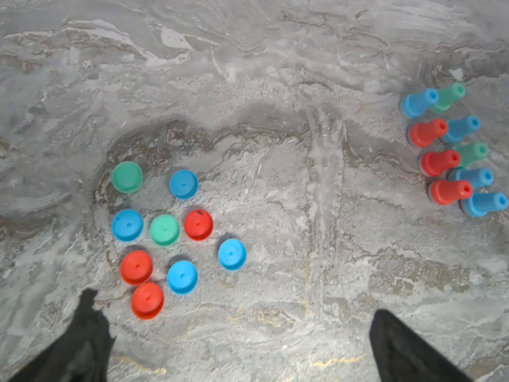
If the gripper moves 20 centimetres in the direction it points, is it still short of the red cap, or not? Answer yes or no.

no

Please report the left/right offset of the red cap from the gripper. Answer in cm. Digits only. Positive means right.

-7.7

